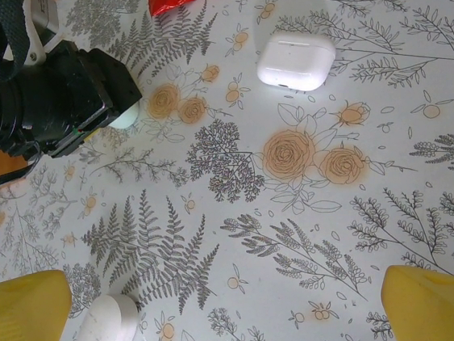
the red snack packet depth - 34.8cm
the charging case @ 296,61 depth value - 23.7cm
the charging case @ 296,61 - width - 5.5cm
